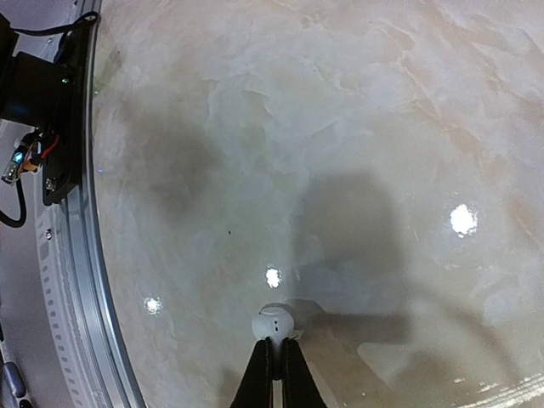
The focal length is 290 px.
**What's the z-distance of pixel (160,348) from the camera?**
14.1 cm

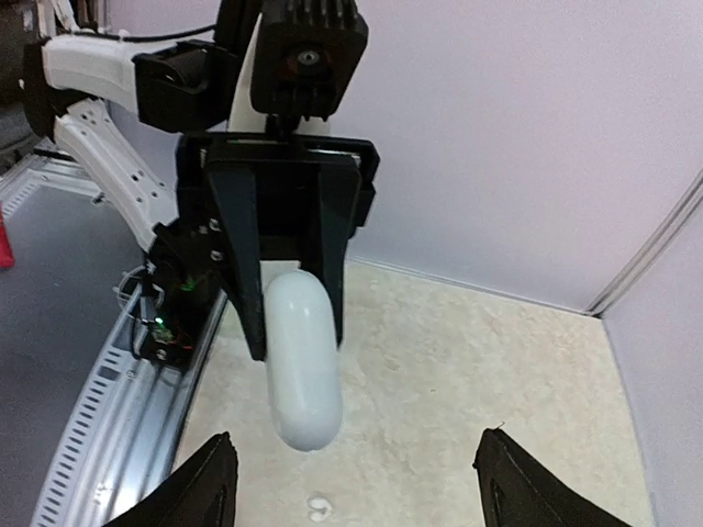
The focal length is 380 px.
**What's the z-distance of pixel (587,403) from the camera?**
51.0 cm

